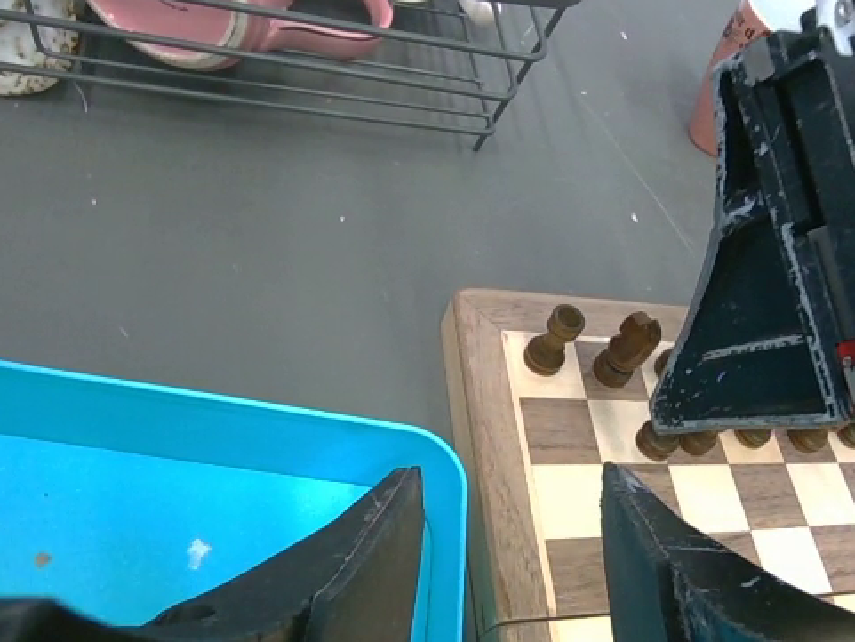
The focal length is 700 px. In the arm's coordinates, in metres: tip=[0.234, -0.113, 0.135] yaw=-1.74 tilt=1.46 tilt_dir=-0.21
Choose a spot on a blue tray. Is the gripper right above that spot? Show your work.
Blue tray: at (111, 498)
Where the gripper would land: (402, 627)
Gap right in the picture ≈ -0.105 m
Gap up in the picture ≈ 0.033 m
Picture right, in the arm's axes = (cos(yaw), sin(yaw)) = (cos(-1.74), sin(-1.74)) = (-0.168, -0.986)
Picture up, in the arm's axes = (-sin(yaw), cos(yaw)) = (0.986, -0.168)
Move = gap right × picture right + gap up × picture up = -0.105 × (-0.168, -0.986) + 0.033 × (0.986, -0.168) = (0.050, 0.098) m
Target = tip + move = (0.234, -0.113) + (0.050, 0.098) = (0.284, -0.015) m
Length of the move = √(0.050² + 0.098²) = 0.110 m
Lined up (within 0.02 m)? 0.110 ≥ 0.02, so no
